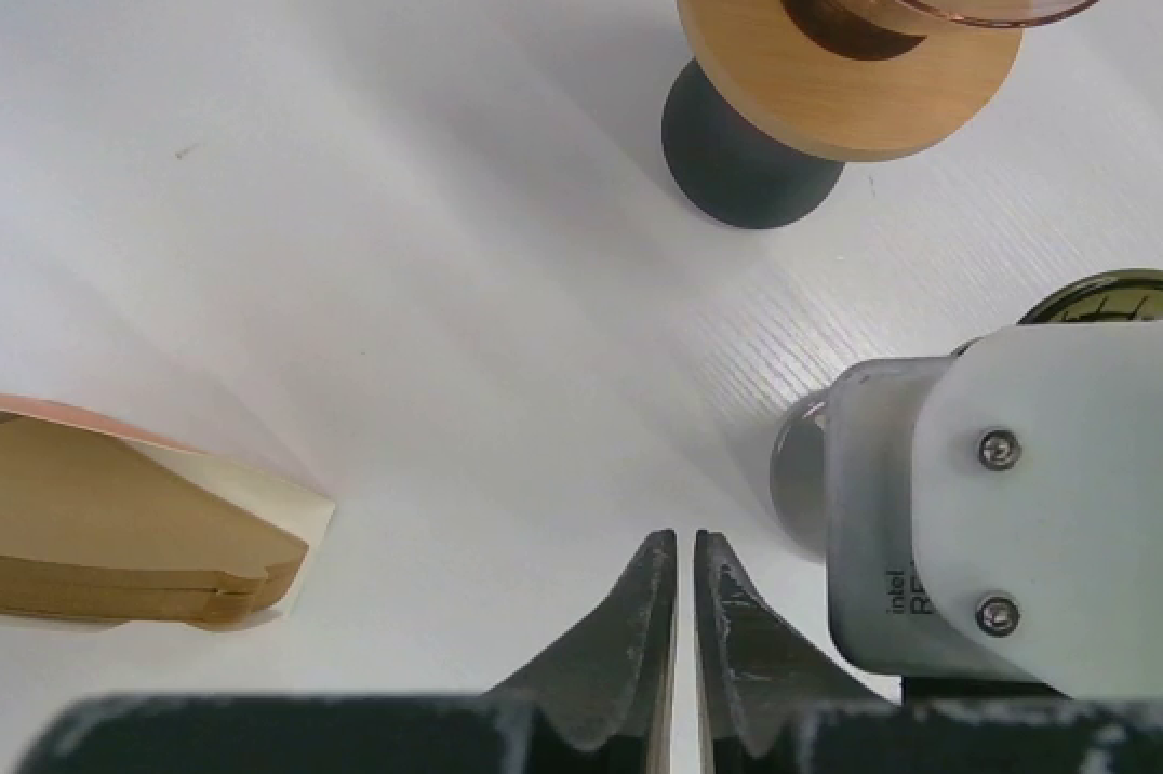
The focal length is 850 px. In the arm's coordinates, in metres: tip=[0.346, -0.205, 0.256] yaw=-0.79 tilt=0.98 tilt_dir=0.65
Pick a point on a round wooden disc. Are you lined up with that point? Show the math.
Round wooden disc: at (833, 107)
Going straight down, the gripper lands at: (596, 531)
Error right in the picture ≈ 0.068 m
Error up in the picture ≈ 0.137 m
Picture right, in the arm's axes = (cos(yaw), sin(yaw)) = (cos(-0.79), sin(-0.79)) = (0.704, -0.710)
Picture up, in the arm's axes = (-sin(yaw), cos(yaw)) = (0.710, 0.704)
Move = error right · picture right + error up · picture up = 0.068 · (0.704, -0.710) + 0.137 · (0.710, 0.704) = (0.145, 0.048) m
Goal = tip + move = (0.346, -0.205) + (0.145, 0.048) = (0.491, -0.157) m
Length of the move = √(0.145² + 0.048²) = 0.153 m
Lined up (within 0.02 m)? 0.153 ≥ 0.02, so no
